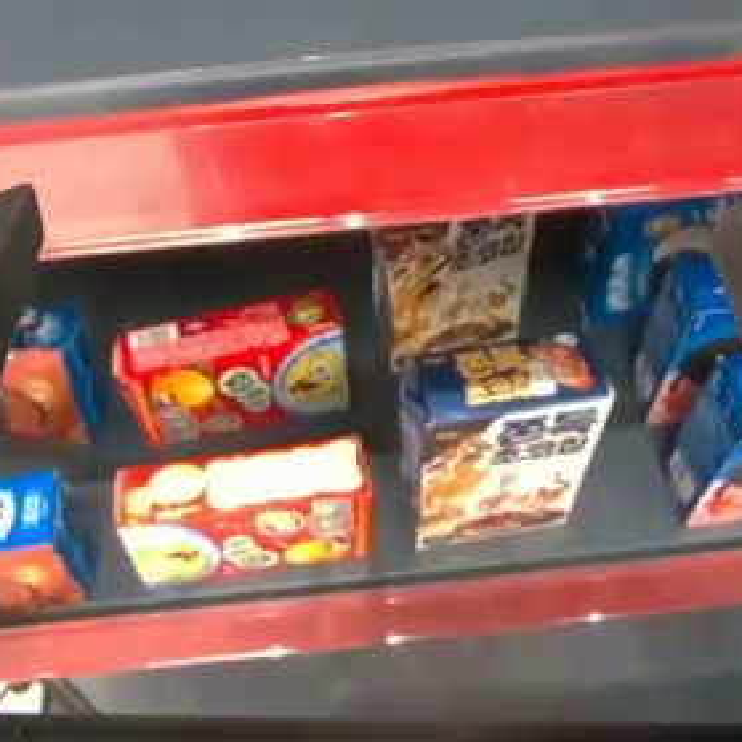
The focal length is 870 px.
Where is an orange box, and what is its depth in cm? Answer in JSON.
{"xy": [240, 514], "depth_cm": 52.9}
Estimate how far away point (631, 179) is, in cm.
26.4
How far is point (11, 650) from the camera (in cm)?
58.2
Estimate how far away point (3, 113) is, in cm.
25.3
